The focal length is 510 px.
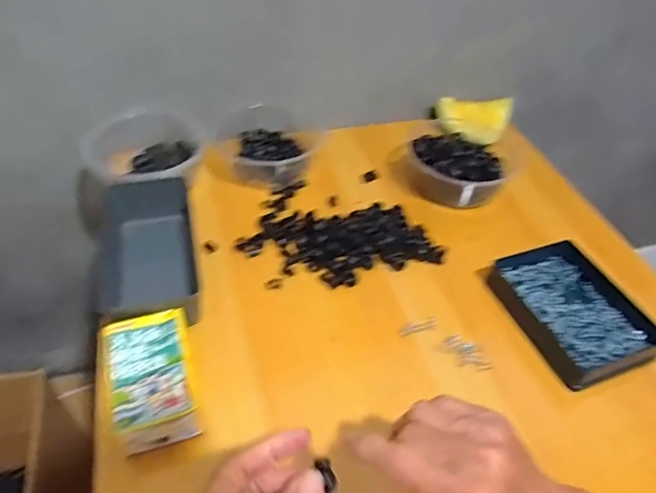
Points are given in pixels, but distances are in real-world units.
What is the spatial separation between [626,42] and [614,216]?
1.549ft

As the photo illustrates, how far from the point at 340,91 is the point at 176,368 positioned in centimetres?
46.7

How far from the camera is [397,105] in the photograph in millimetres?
735

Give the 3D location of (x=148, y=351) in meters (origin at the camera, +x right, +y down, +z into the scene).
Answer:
(-0.152, 0.089, 0.437)

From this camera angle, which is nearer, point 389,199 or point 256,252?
point 256,252

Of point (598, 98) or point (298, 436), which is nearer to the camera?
point (298, 436)

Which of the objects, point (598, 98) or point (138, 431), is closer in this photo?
point (138, 431)

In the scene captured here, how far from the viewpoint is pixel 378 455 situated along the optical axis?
0.293 meters

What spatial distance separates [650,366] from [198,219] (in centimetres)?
49.8

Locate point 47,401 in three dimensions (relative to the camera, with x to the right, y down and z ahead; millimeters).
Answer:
(-381, 210, 699)

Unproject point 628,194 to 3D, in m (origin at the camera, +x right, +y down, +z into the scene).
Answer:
(0.757, -0.131, 1.272)

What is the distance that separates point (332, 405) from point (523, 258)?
27.4cm

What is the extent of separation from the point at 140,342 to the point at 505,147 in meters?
0.521

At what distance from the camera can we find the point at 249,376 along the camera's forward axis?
1.523ft

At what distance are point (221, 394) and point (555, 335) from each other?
327 mm

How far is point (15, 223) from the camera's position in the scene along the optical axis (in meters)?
0.765

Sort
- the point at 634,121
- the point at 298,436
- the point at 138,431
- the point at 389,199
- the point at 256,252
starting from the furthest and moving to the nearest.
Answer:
1. the point at 634,121
2. the point at 389,199
3. the point at 256,252
4. the point at 138,431
5. the point at 298,436

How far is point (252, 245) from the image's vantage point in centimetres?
58.1

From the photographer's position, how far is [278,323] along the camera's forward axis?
0.505 m

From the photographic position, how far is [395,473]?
11.15 inches

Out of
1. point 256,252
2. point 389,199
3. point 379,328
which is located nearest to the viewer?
point 379,328

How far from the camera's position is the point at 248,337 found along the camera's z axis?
1.611ft

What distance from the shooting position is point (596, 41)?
1.112 meters
